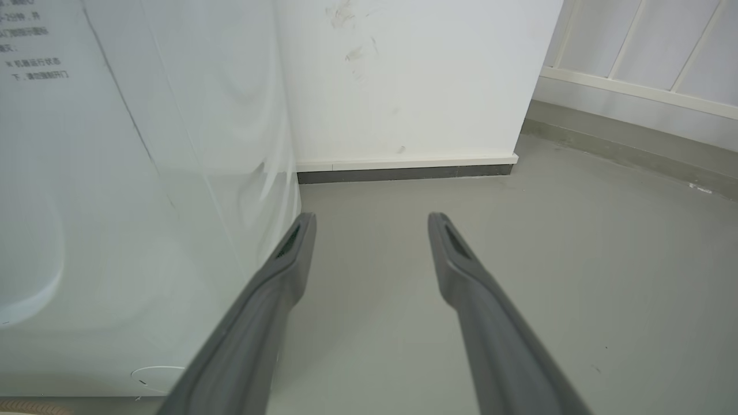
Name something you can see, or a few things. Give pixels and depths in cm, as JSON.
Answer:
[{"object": "white wall", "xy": [403, 75], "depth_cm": 74.1}]

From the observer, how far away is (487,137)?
2.823 feet

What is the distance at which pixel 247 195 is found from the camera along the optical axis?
0.362 meters

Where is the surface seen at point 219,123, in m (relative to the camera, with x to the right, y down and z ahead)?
(-0.150, -0.083, 0.287)

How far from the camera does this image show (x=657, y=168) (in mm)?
976

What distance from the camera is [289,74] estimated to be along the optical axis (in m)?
0.728

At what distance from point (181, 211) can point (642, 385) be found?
69.7 cm

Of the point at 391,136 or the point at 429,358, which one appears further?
the point at 391,136

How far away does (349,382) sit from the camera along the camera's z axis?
0.458 m

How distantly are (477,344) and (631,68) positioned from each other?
5.119ft

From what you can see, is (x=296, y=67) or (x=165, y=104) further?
(x=296, y=67)

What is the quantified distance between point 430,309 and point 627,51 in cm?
131.5

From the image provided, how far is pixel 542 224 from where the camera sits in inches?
29.85

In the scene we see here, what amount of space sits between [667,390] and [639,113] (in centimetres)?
119.6

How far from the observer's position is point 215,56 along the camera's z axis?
0.280 meters

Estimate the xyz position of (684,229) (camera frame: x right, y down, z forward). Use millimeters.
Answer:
(875, 67, 737)

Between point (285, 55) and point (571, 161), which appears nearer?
point (285, 55)

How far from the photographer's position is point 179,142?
0.684 feet
